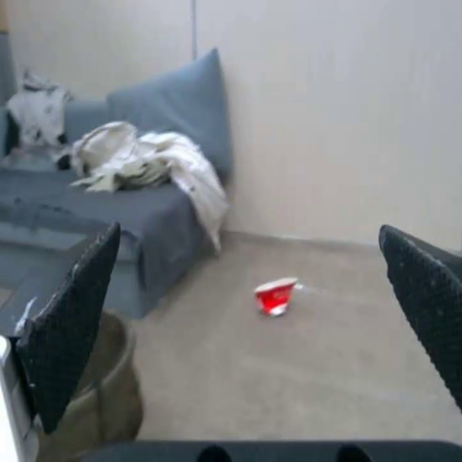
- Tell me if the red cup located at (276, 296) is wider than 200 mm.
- Nope.
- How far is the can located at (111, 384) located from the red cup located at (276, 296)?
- 0.689 m.
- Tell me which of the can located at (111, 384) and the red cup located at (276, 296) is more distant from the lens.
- The red cup.
